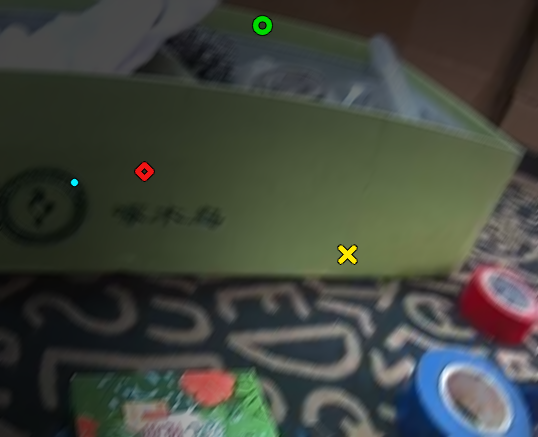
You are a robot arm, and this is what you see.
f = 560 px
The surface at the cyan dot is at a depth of 19.5 centimetres.
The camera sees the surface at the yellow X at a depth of 26.9 centimetres.
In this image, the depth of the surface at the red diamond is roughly 20.4 centimetres.
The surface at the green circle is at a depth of 34.9 centimetres.
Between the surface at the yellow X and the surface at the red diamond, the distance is 11.2 centimetres.
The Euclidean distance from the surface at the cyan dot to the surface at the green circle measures 20.1 centimetres.
